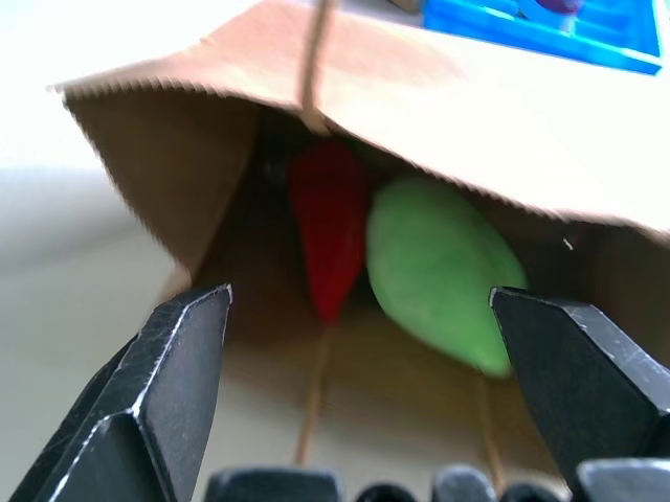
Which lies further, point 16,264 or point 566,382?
point 16,264

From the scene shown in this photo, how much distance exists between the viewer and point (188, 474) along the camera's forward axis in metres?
0.068

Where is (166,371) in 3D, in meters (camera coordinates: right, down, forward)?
(-0.025, 0.019, 0.063)

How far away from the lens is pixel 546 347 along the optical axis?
0.261ft

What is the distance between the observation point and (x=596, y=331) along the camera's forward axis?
70 mm

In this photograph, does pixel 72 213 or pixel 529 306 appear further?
pixel 72 213

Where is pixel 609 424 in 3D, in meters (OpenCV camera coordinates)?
(0.044, 0.027, 0.064)

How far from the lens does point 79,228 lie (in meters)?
0.200

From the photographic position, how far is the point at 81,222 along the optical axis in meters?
0.203

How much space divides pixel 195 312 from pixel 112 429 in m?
0.026

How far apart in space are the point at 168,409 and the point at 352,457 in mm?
96

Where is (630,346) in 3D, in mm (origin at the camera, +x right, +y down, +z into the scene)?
(49, 16, 67)

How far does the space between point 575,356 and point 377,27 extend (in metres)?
0.151

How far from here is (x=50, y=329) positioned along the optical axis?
0.548 feet

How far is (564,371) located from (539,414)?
0.014 m

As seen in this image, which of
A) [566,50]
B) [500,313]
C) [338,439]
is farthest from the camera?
[566,50]

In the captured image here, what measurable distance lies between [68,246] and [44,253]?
1.0 centimetres

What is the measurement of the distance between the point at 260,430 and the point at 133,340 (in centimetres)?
8.5

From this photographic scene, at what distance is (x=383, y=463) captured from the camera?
14.1 centimetres

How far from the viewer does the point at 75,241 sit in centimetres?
19.5

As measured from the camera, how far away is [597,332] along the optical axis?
0.070 m

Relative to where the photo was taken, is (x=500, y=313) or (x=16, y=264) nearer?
(x=500, y=313)

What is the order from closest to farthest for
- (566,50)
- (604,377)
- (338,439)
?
(604,377)
(338,439)
(566,50)
